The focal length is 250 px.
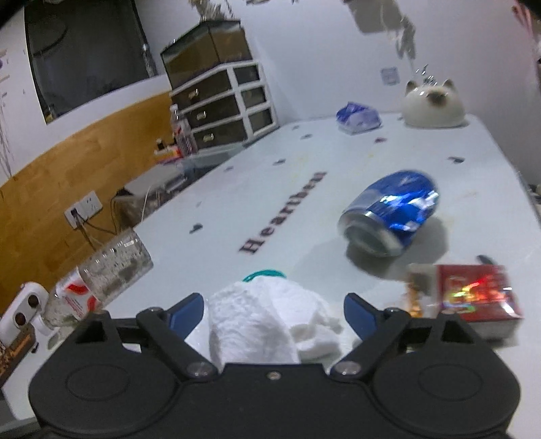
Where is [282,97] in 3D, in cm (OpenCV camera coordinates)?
(2.3, -53.1, 87.2)

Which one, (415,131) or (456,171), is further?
(415,131)

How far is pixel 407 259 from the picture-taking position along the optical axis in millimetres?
212

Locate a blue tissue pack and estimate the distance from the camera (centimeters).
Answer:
(358,118), 56.1 centimeters

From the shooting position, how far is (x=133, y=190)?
826mm

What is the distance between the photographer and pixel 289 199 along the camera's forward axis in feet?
1.255

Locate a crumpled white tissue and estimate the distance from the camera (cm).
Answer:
(264,317), 14.6 cm

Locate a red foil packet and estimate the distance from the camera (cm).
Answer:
(473,297), 12.7 cm

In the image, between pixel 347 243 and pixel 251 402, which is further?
pixel 347 243

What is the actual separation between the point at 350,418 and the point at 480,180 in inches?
14.93

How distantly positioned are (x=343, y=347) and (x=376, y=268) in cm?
8.4

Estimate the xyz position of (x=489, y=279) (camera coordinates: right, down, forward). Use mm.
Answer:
(154, 33, 131)

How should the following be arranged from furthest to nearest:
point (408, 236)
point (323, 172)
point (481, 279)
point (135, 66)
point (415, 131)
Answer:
point (135, 66)
point (415, 131)
point (323, 172)
point (408, 236)
point (481, 279)

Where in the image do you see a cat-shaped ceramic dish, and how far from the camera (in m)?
(433,105), 0.451 m

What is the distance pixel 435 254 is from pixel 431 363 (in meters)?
0.189

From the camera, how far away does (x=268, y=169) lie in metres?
0.529

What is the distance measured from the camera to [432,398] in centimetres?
3.9

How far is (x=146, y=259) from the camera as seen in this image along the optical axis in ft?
1.088

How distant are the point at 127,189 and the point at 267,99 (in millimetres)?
658

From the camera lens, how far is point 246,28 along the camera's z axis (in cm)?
73.0

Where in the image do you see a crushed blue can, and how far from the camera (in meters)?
(392, 213), 0.190 meters

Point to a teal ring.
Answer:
(265,274)

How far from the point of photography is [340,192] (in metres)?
0.354
